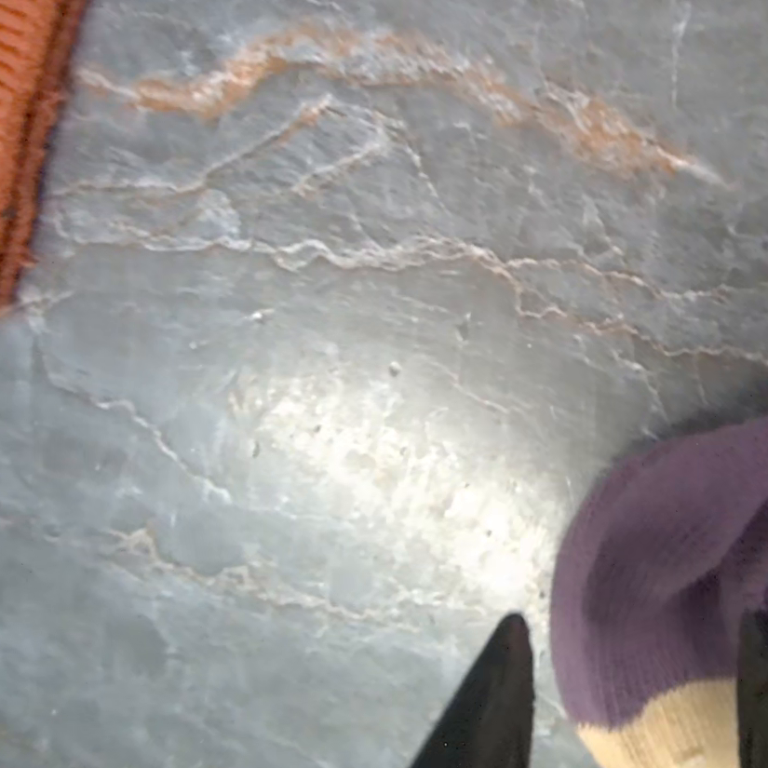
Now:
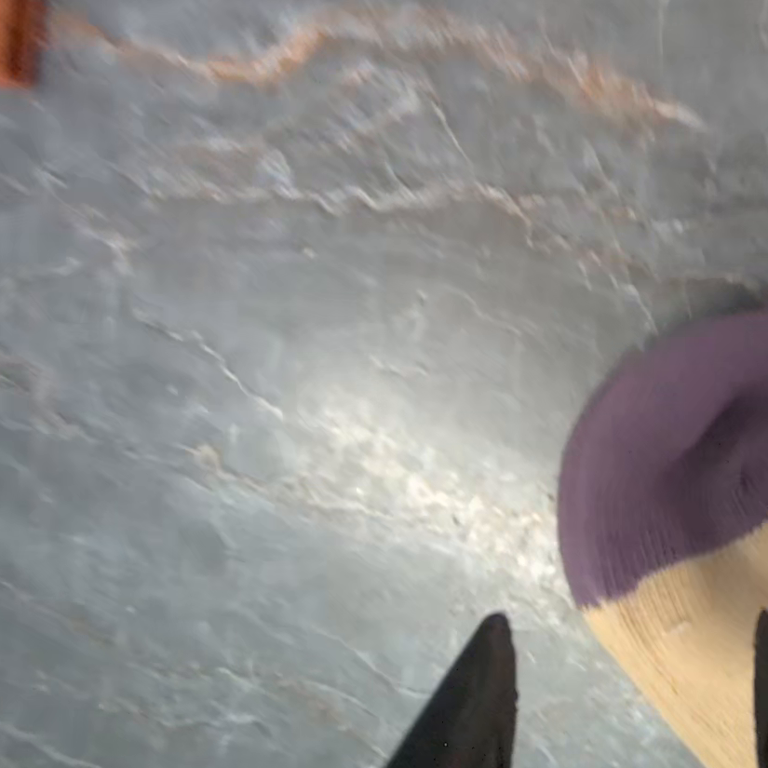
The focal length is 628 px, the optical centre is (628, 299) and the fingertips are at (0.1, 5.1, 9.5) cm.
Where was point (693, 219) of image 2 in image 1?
[708, 288]
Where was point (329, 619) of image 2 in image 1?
[285, 726]
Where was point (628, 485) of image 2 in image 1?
[634, 597]
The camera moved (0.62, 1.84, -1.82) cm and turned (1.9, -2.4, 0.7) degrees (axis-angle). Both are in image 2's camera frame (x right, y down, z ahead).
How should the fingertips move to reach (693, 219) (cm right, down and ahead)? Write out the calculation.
Same point in image 1: (708, 288)
Lens distortion: small
With the camera's turn undone = (708, 288) rotated by (-1.9, 2.4, -0.7) degrees = (735, 308)
Parallax in y = 308 - 219 = 89 px
Pixels from centre = 308 - 299 = 9 px
Depth = (focal length · move down - pixels from centre · move ahead) / parallax = (628 · 1.84 - 9 · (-1.82)) / 89 = (1155.52 - (-16.38)) / 89 = 1171.9 / 89 = 13.2 cm
Right of the camera = (x - centre x) · depth / focal length = (693 - 628) · 13.2 / 628 = 1.4 cm
Down from the camera = (y - centre y) · depth / focal length = (219 - 299) · 13.2 / 628 = -1.7 cm
Offset = (right, down, depth) - fingertips = (1.4, -1.7, 13.2) - (0.1, 5.1, 9.5) = (1.3, -6.8, 3.7) cm
Is that point where the fingertips would close? no
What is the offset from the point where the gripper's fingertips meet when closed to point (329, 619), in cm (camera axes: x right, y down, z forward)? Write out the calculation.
Same point in image 1: (285, 726)
Lens distortion: small
With the camera's turn undone = (285, 726) rotated by (-1.9, 2.4, -0.7) degrees = (316, 751)
Parallax in y = 751 - 619 = 132 px
Pixels from centre = 751 - 299 = 452 px
Depth = (focal length · move down - pixels from centre · move ahead) / parallax = (628 · 1.84 - 452 · (-1.82)) / 132 = (1155.52 - (-822.64)) / 132 = 1978.16 / 132 = 15.0 cm
Right of the camera ≈ -7.2 cm
Down from the camera ≈ 7.2 cm
Offset = (right, down, depth) - fingertips = (-7.2, 7.2, 15.0) - (0.1, 5.1, 9.5) = (-7.3, 2.1, 5.5) cm
Is that point where the fingertips would close? no
